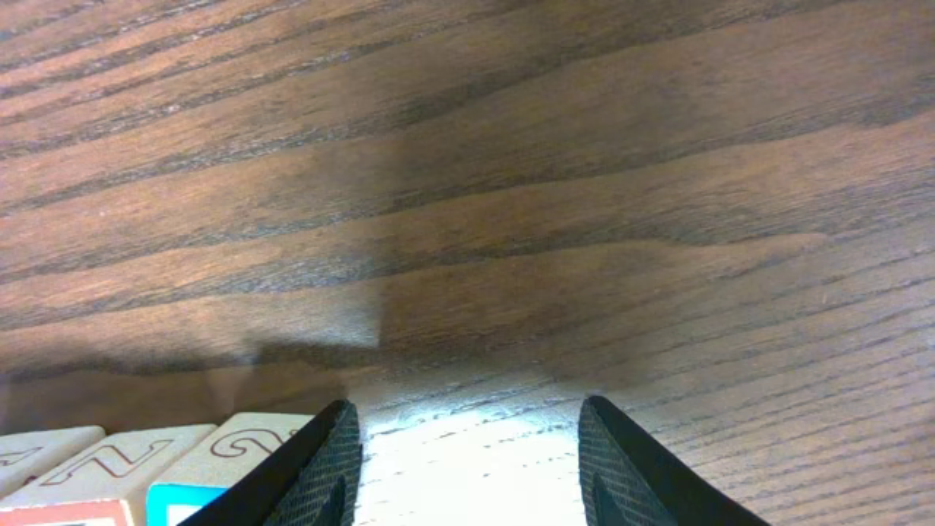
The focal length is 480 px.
Q: how far r the fingers from the block seen at x=89, y=494
I need it in inches.
A: 2.8
